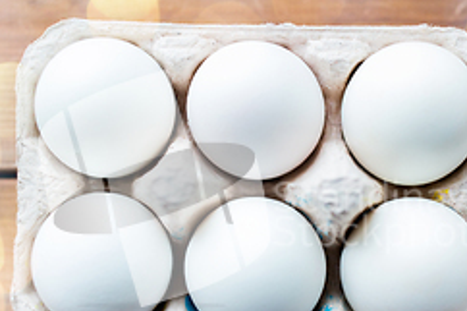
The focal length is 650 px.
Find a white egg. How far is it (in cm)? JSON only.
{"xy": [412, 113], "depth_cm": 19.3}
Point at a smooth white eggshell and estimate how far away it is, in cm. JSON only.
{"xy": [255, 269], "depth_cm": 19.2}
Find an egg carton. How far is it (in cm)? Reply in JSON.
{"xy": [303, 190], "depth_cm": 21.3}
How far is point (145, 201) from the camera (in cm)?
21.2
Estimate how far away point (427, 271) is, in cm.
19.4
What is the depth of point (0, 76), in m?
0.257
